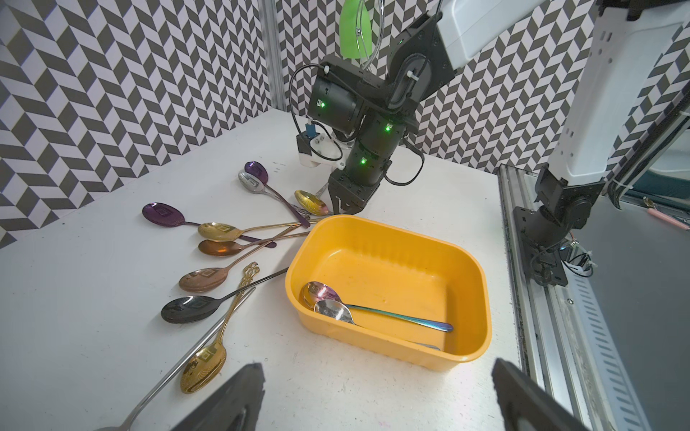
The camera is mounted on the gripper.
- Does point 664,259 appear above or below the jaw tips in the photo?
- Above.
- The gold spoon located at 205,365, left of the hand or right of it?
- Left.
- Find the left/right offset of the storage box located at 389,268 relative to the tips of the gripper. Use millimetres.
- Right by 43mm.
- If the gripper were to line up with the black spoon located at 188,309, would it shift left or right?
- Left.
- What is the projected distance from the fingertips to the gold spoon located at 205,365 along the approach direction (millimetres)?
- ~102mm.
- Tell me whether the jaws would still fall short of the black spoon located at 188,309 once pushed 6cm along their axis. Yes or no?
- Yes.
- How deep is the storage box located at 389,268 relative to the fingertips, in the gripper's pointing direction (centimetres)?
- ~25.6cm.
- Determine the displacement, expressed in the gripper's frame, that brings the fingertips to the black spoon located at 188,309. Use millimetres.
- Left by 207mm, down by 120mm and forward by 152mm.
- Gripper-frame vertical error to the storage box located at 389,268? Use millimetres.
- Down by 139mm.
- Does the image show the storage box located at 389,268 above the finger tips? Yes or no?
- Yes.
